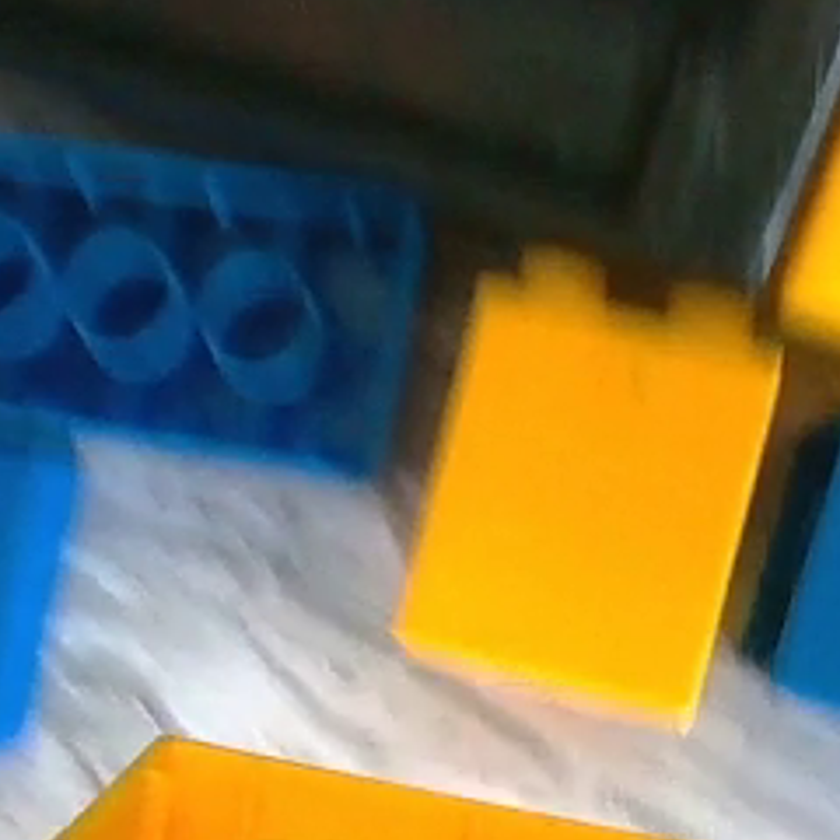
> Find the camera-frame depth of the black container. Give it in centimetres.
13 centimetres
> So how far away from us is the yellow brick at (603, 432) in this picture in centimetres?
14 centimetres
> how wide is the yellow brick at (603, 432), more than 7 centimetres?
No
